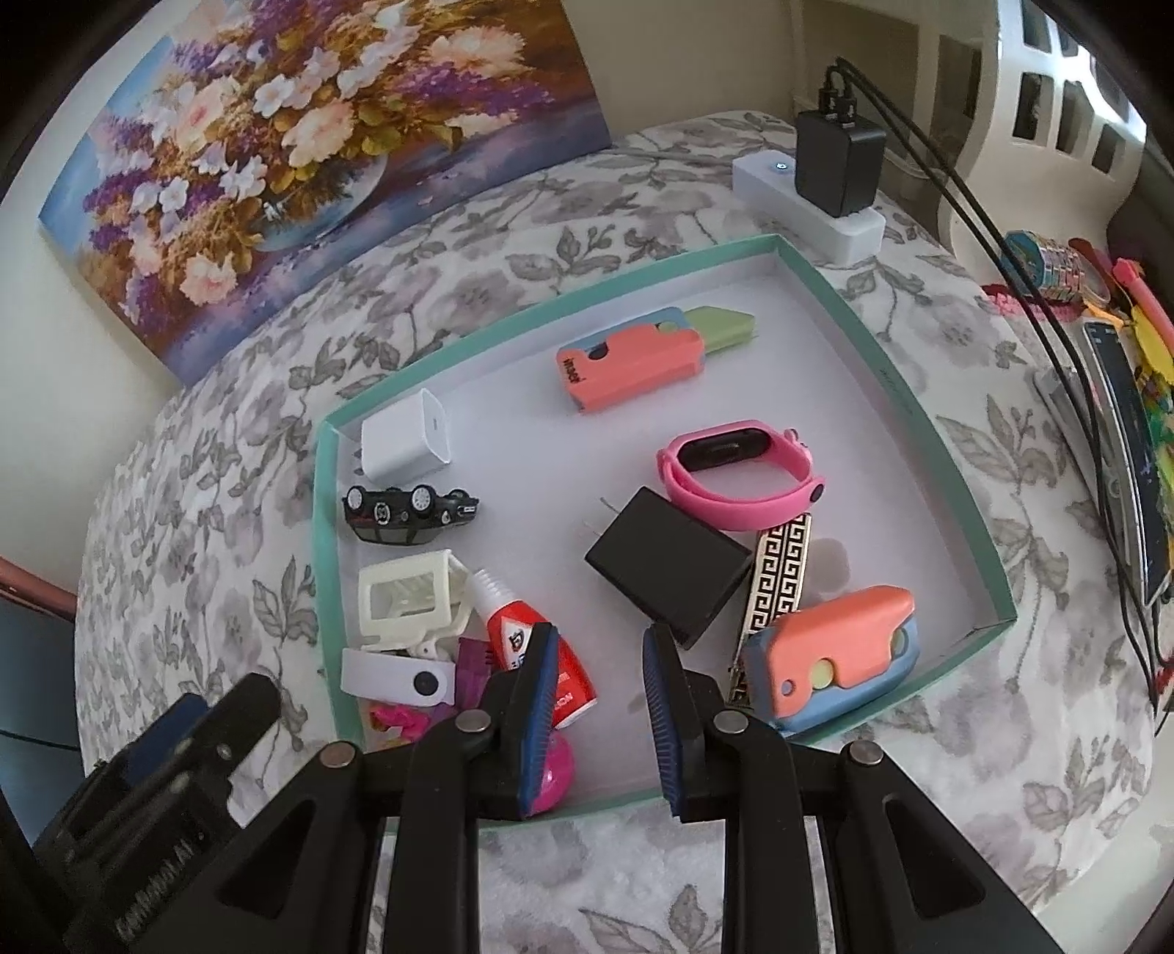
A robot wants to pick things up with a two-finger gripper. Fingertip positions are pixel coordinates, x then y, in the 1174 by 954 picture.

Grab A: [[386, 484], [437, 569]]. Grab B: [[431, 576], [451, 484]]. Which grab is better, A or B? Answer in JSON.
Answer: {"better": "B", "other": "blocked"}

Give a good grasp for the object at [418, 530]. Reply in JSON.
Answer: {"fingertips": [[359, 544], [491, 536]]}

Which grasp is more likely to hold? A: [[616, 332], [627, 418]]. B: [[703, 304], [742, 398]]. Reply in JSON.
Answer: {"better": "A", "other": "slips"}

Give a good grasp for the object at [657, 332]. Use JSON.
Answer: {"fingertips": [[554, 398], [718, 354]]}

